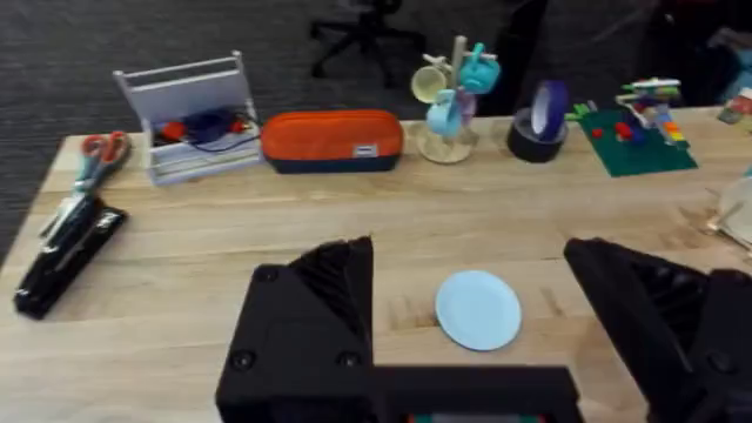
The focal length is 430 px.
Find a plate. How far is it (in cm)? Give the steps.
Pixel: (478, 308)
Opposite edges: (435, 310), (522, 310)
Span in the image = 522 - 435 = 87 px
Real span ≈ 11.8 cm
Distance from the camera = focal length · real span / span in the image = 430 · 11.8 / 87 = 58.3 cm
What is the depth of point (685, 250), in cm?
64.8
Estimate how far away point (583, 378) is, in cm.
53.6
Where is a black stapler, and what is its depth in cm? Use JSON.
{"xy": [65, 259], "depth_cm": 59.3}
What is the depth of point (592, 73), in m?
2.33
